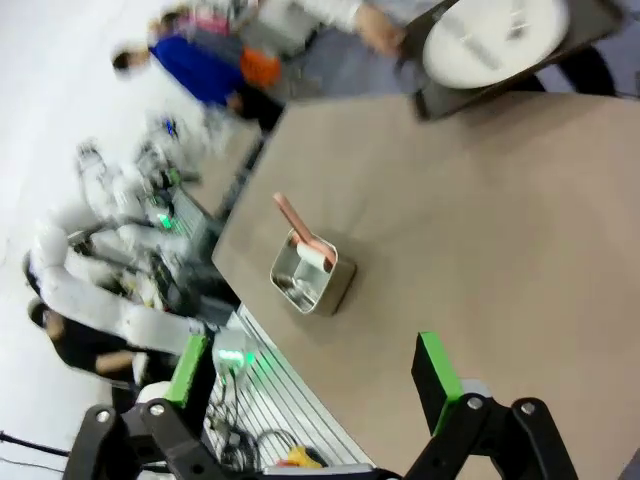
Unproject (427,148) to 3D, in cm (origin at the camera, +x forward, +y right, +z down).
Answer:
(59.9, 18.5, -17.0)

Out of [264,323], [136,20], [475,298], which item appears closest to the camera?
[475,298]

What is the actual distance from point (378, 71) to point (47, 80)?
3721 millimetres

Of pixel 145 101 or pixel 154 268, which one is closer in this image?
pixel 154 268

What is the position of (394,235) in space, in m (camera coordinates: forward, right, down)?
(0.591, 0.121, -0.017)

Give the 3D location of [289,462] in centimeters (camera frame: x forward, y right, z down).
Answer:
(69.6, -6.9, 47.3)

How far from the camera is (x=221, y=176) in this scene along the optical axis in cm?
214.3

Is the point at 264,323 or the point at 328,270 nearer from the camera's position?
the point at 328,270

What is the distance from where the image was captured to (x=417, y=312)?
19.86 inches

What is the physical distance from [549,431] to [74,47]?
4.79 metres

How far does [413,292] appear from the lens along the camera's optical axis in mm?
523

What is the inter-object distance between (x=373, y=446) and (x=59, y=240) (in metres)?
0.92

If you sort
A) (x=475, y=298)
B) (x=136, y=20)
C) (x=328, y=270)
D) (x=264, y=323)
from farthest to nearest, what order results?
(x=136, y=20)
(x=264, y=323)
(x=328, y=270)
(x=475, y=298)

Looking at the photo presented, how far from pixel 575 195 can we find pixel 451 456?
0.42 meters

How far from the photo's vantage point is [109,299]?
885 millimetres

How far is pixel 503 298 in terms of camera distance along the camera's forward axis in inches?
16.14

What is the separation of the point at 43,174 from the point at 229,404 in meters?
4.13

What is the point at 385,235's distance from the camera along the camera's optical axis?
607 millimetres

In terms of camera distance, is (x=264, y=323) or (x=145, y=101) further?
(x=145, y=101)

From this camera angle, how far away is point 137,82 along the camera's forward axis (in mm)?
3612

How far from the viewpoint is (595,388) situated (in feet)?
0.93

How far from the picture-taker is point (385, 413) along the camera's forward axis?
479 millimetres

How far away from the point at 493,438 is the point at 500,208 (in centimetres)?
42.0
